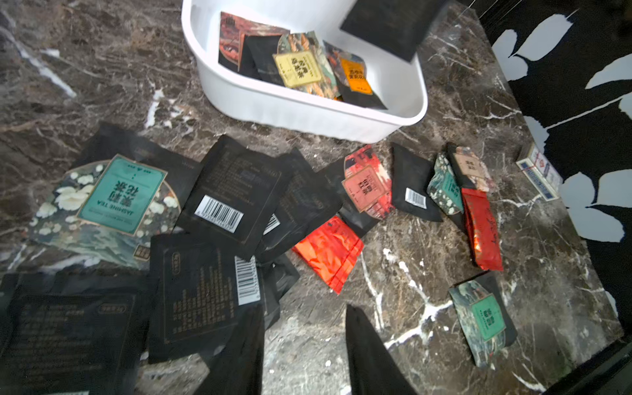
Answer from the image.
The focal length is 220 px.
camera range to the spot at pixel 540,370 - 27.2 centimetres.
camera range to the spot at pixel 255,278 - 17.3 centimetres.
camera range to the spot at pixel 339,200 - 21.5 centimetres.
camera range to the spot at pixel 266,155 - 21.1 centimetres.
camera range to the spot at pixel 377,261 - 23.2 centimetres.
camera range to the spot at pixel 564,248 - 37.9 centimetres.
